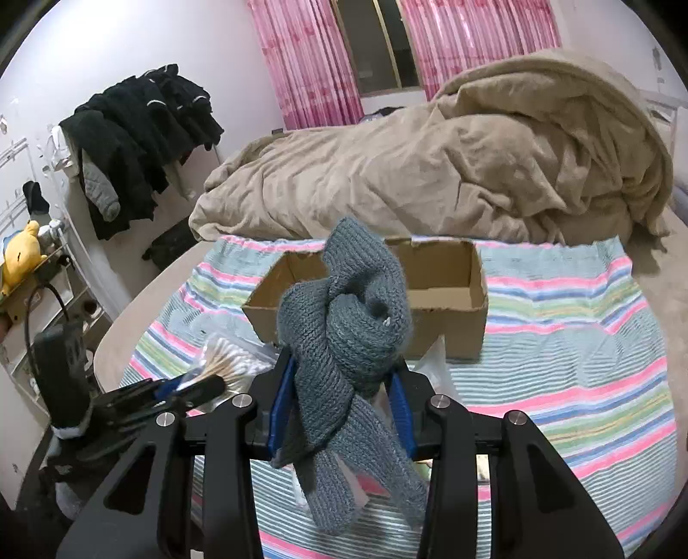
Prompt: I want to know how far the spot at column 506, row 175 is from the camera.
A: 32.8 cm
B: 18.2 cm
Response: A

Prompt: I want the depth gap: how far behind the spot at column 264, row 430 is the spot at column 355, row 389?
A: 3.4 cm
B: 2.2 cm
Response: A

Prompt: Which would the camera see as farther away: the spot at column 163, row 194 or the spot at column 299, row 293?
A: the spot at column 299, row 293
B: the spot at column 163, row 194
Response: B

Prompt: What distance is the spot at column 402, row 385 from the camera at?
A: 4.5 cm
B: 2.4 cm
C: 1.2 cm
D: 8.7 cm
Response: D

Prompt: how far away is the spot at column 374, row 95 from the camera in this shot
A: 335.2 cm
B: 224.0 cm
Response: B

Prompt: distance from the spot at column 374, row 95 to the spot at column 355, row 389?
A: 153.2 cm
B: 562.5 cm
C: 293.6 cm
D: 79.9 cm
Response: C

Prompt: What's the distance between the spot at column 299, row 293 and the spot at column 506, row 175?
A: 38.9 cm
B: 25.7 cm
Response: A

